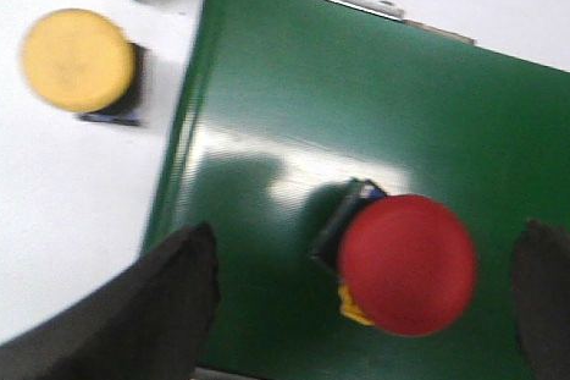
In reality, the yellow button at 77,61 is 4 cm wide.
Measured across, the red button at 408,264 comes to 4 cm.
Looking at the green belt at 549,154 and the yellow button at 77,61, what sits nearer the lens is the yellow button.
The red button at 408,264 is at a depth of 16 cm.
